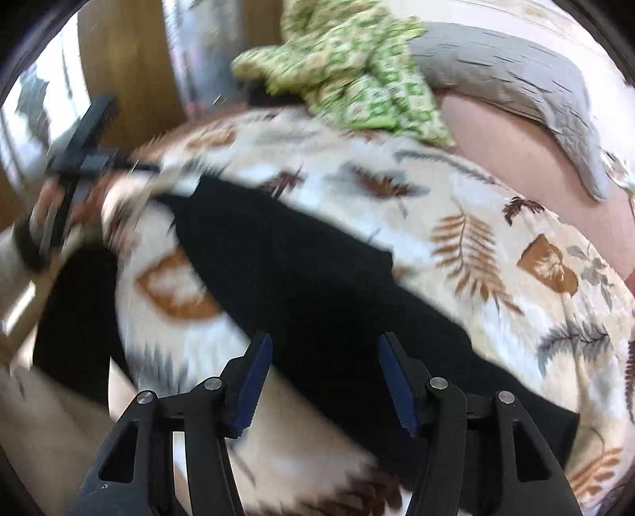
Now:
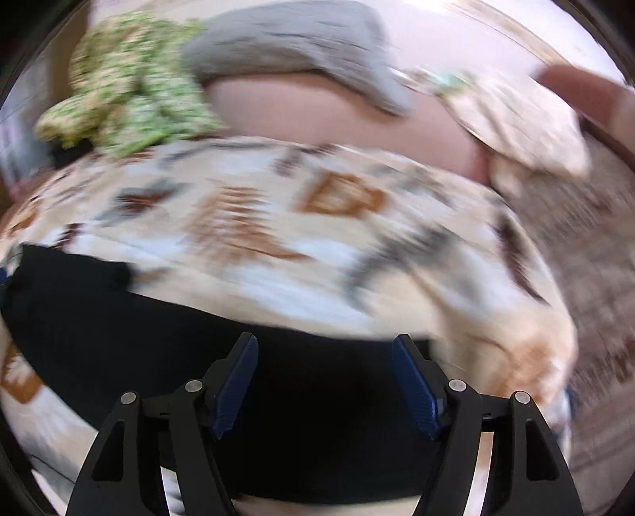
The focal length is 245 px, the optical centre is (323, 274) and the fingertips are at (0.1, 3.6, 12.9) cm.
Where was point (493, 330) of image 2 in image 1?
[604, 428]
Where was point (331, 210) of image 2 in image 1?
[540, 276]
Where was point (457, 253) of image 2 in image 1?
[605, 353]
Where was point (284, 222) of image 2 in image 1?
[508, 271]
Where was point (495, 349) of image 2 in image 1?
[600, 444]
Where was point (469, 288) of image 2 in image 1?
[603, 386]
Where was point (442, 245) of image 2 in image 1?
[599, 342]
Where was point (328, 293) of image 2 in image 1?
[527, 348]
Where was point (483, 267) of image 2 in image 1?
[616, 373]
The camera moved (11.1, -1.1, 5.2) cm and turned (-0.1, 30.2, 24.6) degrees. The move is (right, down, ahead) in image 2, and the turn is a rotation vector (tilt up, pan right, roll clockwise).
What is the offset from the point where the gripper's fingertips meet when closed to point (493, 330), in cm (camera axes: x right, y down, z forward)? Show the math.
Match in image 1: (604, 428)
Lens distortion: too large to triangulate
Depth by eye ≈ 16.5 cm
Right of the camera ≈ 14.2 cm
Down from the camera ≈ 4.7 cm
From the fingertips = (right, down, depth) - fingertips = (14.2, 4.7, 16.5) - (0.1, 3.6, 12.9) = (14.1, 1.1, 3.6) cm
Is that point where the fingertips would close? no
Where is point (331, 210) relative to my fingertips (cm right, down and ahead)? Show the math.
Match in image 1: (540, 276)
Lens distortion: too large to triangulate
Depth by eye ≈ 31.0 cm
Right of the camera = (x - centre x) × depth / focal length = (331 - 323) × 31.0 / 245 = 1.0 cm
Down from the camera = (y - centre y) × depth / focal length = (210 - 274) × 31.0 / 245 = -8.1 cm
From the fingertips = (right, down, depth) - fingertips = (1.0, -8.1, 31.0) - (0.1, 3.6, 12.9) = (0.9, -11.7, 18.1) cm
Is that point where the fingertips would close? no
